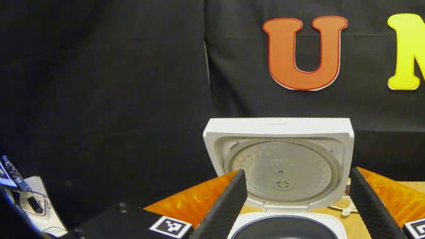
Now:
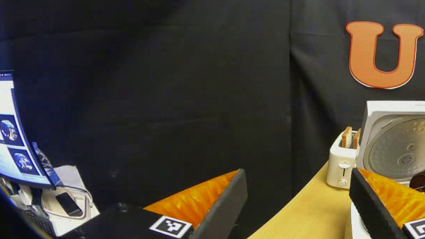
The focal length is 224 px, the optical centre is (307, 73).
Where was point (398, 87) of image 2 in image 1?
[323, 88]
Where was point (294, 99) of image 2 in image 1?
[221, 105]
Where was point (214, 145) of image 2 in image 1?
[141, 156]
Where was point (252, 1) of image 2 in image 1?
[162, 11]
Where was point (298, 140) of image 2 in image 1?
hidden
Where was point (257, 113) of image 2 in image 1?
[180, 123]
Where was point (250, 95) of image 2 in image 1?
[169, 106]
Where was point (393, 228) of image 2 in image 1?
on the gripper
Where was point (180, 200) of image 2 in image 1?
on the gripper
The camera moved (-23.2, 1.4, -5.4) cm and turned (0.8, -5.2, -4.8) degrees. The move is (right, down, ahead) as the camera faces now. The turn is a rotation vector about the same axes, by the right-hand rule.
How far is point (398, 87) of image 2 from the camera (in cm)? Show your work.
In image 1: (323, 88)
Lens distortion: too large to triangulate
Estimated depth: about 82.4 cm
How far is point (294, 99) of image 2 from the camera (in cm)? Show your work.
In image 1: (221, 105)
Lens distortion: too large to triangulate
Estimated depth: about 95.1 cm
